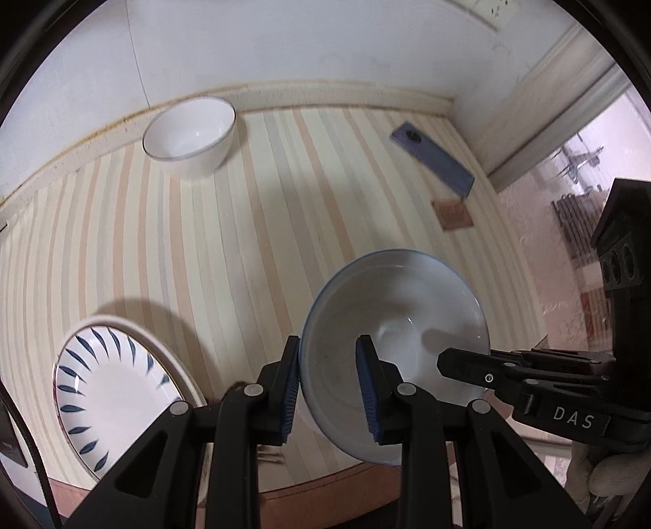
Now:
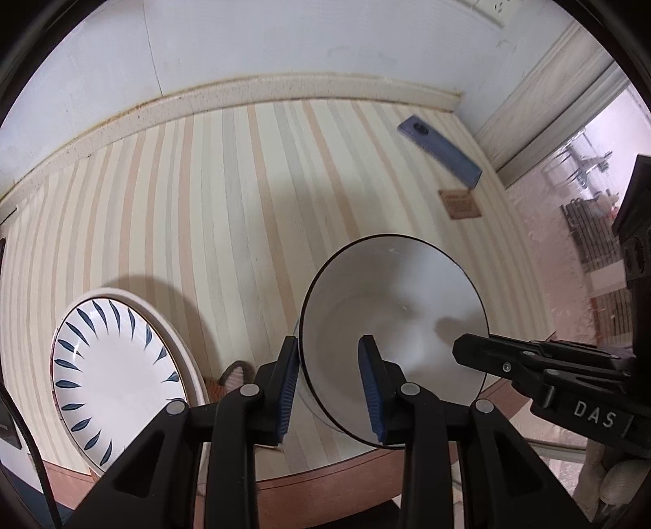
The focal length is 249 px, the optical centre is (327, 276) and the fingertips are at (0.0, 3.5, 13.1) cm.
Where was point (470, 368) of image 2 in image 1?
[454, 379]
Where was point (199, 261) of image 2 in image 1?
[195, 282]
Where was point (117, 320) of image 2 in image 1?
[117, 347]
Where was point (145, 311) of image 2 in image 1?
[144, 338]
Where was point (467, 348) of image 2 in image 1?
[451, 362]
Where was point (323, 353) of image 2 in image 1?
[322, 366]
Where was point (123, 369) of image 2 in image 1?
[125, 394]
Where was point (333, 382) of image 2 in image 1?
[333, 393]
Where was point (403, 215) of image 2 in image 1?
[396, 227]
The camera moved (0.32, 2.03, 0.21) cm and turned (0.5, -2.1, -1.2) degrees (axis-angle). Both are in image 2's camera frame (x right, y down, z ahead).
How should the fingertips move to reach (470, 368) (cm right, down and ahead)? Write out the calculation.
Match in image 1: (454, 379)
Lens distortion: too large to triangulate
Depth by eye: about 13.0 cm
Right of the camera: about 8.9 cm
Down from the camera: about 5.7 cm
From the fingertips = (right, down, depth) - fingertips = (8.9, 5.7, 13.0) - (0.0, 3.5, 13.1) = (8.9, 2.2, -0.1) cm
Would the fingertips close on that exact spot? no
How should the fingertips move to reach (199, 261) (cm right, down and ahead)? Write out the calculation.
Match in image 1: (195, 282)
Lens distortion: too large to triangulate
Depth by eye: about 22.0 cm
Right of the camera: about -12.5 cm
Down from the camera: about -1.5 cm
From the fingertips = (right, down, depth) - fingertips = (-12.5, -1.5, 22.0) - (0.0, 3.5, 13.1) = (-12.5, -5.0, 8.9) cm
Would the fingertips close on that exact spot? no
